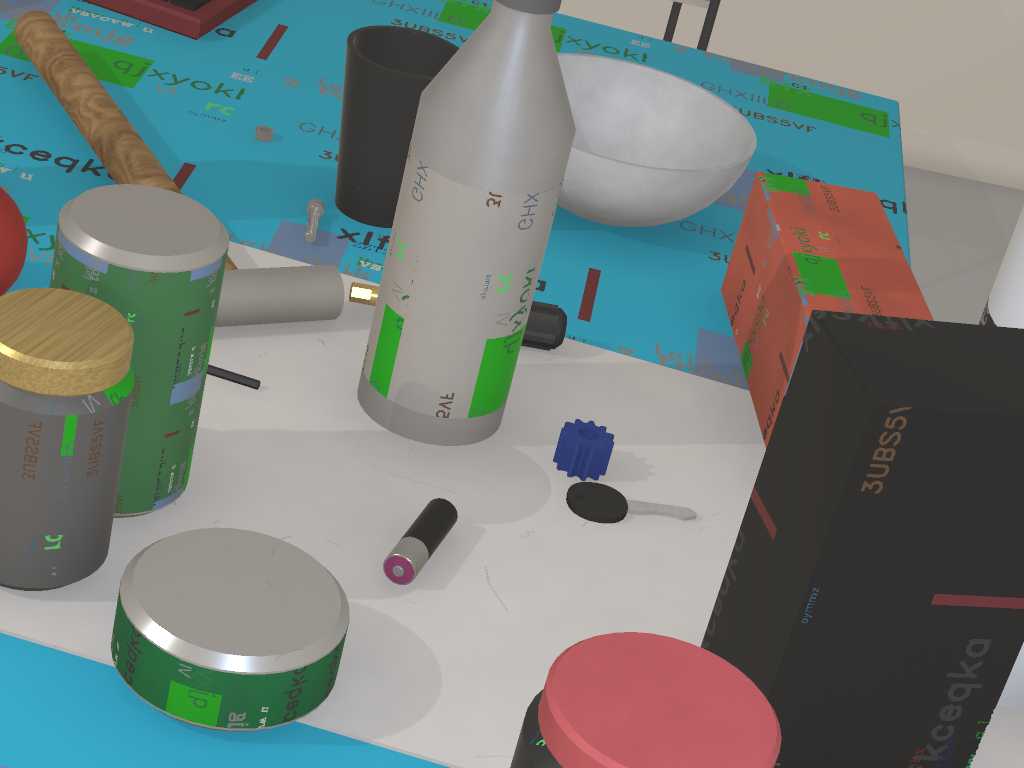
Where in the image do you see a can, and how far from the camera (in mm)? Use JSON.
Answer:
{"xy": [229, 629], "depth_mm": 767}

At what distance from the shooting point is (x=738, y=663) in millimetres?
803

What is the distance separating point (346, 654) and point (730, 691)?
19.0 cm

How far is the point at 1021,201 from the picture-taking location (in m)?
3.605

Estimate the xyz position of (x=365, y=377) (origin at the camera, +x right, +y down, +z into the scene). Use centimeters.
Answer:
(-6.7, -0.3, 97.8)

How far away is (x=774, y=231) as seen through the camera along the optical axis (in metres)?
1.078

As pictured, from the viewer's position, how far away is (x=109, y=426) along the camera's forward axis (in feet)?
2.585

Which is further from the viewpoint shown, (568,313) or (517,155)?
(568,313)

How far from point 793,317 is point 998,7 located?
2.617 meters

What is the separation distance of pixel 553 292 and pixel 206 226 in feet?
1.057

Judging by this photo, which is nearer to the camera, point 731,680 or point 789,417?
point 731,680

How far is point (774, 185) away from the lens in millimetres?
1119

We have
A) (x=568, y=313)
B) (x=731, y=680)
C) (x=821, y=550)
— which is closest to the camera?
(x=731, y=680)

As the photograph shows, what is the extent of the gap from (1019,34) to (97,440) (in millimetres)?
2955

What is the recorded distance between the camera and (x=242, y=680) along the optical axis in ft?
2.482

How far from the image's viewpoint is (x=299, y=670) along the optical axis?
76.5 centimetres

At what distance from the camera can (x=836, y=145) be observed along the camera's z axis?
1391 millimetres

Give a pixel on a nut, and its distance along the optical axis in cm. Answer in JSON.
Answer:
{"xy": [264, 133], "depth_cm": 120.4}

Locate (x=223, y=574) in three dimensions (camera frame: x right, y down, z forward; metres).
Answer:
(-0.107, 0.071, 0.794)
